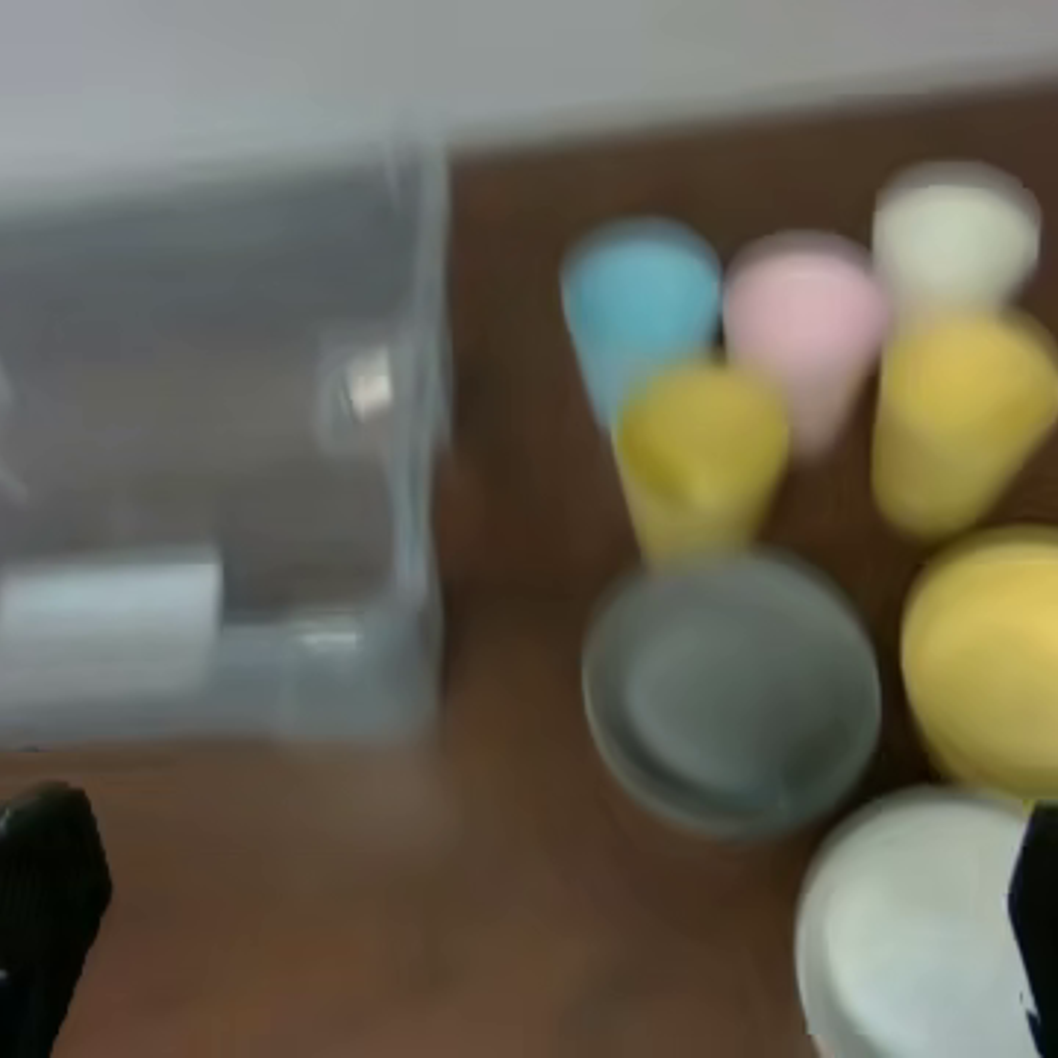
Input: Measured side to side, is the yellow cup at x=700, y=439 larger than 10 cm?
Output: no
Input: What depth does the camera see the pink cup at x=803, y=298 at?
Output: 47.0 cm
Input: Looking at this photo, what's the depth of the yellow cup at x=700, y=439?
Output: 44.0 cm
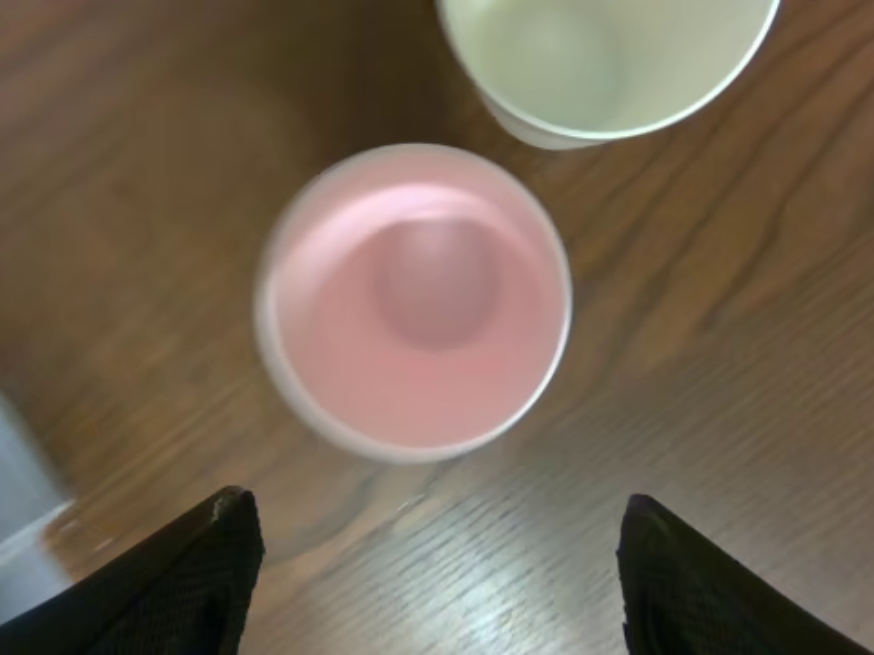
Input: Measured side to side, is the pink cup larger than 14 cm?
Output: no
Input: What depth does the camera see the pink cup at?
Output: 22.8 cm
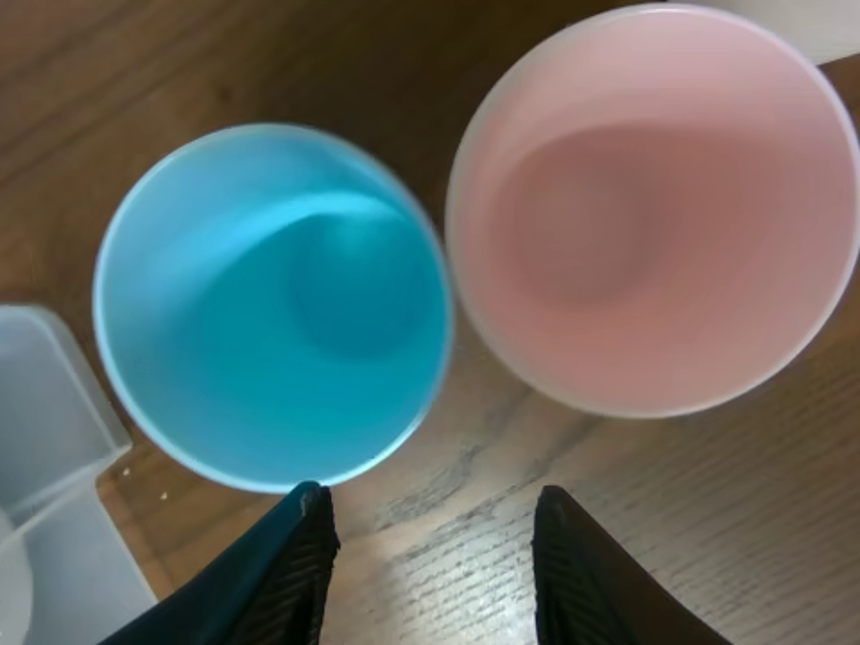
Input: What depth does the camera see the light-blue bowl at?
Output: 19.5 cm
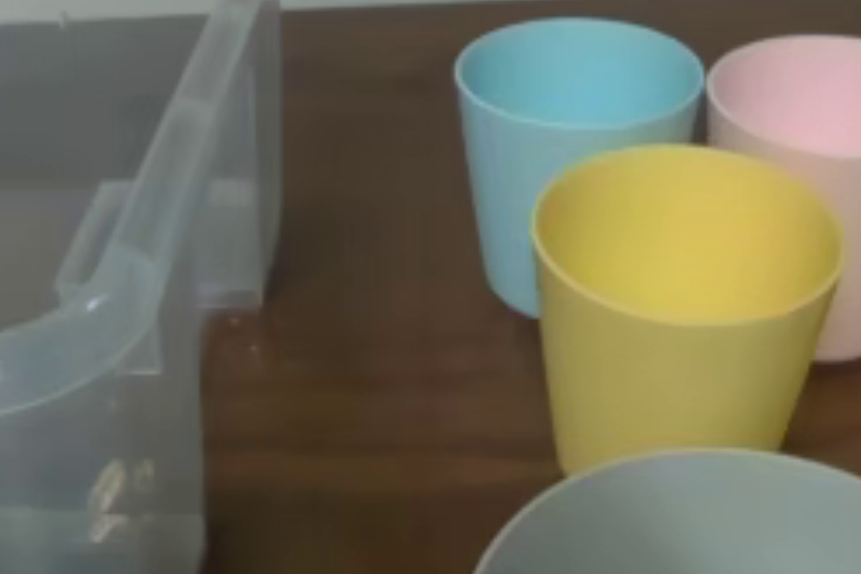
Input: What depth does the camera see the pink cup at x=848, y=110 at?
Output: 35.7 cm
